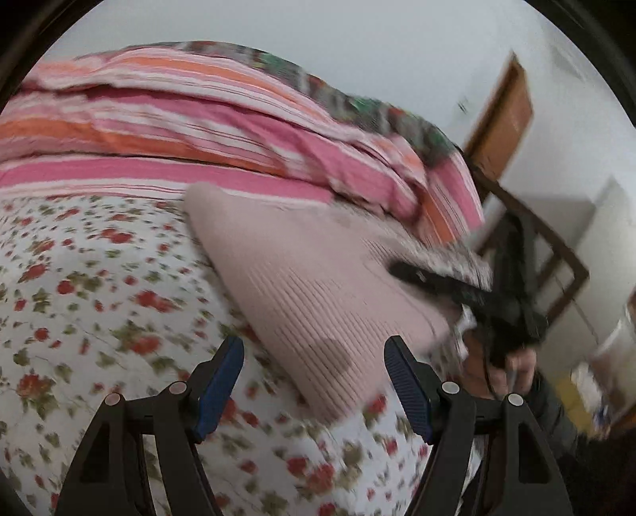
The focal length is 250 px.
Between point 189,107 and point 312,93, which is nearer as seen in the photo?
point 189,107

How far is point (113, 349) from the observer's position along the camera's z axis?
11.2 cm

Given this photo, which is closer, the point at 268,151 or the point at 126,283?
the point at 126,283

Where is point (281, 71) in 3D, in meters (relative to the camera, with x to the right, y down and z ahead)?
(-0.074, -0.470, 0.410)

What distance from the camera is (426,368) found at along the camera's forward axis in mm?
84

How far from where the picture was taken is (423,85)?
0.762 m

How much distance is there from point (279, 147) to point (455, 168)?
1.662ft

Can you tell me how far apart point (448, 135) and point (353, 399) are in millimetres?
1495

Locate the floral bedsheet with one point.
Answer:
(99, 278)

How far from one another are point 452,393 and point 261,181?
0.429m

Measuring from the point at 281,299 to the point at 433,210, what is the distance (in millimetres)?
605

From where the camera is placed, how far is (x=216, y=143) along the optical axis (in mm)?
337

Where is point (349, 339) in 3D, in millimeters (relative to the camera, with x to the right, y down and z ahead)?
(23, 41, 154)

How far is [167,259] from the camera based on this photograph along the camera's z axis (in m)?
0.203

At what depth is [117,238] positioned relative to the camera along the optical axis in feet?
0.616

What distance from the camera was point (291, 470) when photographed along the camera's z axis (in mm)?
109

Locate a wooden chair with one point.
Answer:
[560,249]

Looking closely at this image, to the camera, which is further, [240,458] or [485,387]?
[485,387]

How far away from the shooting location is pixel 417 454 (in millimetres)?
150
